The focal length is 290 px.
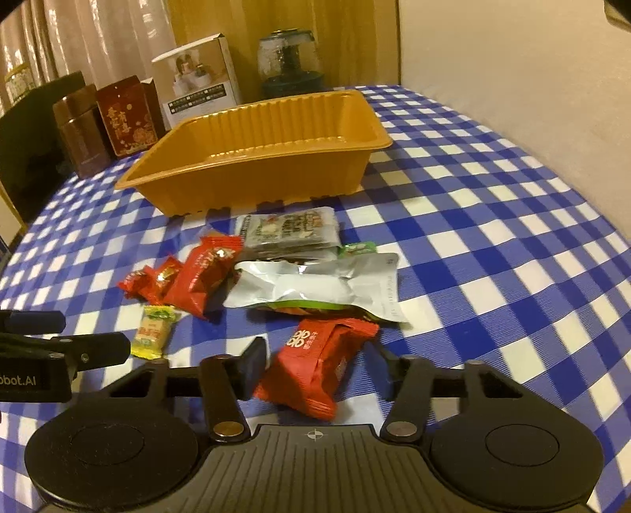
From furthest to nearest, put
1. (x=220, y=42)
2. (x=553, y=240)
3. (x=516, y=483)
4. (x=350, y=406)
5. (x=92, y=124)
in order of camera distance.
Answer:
(x=92, y=124) > (x=220, y=42) > (x=553, y=240) > (x=350, y=406) > (x=516, y=483)

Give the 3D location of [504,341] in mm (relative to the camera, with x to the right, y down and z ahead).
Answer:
(122, 44, 159)

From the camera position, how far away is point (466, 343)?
163mm

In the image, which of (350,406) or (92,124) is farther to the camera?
(92,124)

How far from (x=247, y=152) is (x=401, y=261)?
0.974ft

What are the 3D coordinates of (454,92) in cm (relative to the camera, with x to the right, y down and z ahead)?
(27.0, -35.0, 44.7)

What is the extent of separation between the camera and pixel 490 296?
0.184m

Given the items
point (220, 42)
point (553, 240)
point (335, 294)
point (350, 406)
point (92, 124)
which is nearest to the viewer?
point (350, 406)

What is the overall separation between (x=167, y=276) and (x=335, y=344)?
0.501 ft

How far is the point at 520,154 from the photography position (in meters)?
0.324

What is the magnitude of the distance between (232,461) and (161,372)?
0.044m

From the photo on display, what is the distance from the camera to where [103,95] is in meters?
0.385

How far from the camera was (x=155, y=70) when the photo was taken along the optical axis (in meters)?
0.372

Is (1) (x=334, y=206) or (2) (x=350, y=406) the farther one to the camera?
(1) (x=334, y=206)

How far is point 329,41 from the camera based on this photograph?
1.688ft

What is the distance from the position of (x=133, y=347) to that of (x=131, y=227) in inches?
7.47

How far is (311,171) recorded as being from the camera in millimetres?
255

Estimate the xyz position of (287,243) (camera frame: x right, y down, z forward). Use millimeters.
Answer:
(-20, -22, 219)

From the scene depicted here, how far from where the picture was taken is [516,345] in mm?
155

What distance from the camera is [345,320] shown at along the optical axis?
17.0 centimetres

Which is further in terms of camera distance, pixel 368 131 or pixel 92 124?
pixel 92 124

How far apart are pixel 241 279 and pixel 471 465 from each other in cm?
17.0

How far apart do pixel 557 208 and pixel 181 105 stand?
23.59 inches
